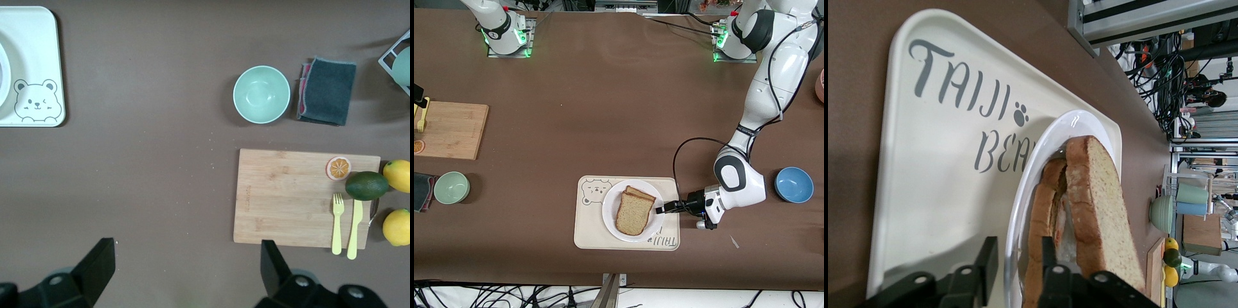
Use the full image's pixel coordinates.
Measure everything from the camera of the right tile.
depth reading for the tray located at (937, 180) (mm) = 140
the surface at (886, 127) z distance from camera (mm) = 116
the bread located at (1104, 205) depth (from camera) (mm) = 196
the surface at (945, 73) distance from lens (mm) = 143
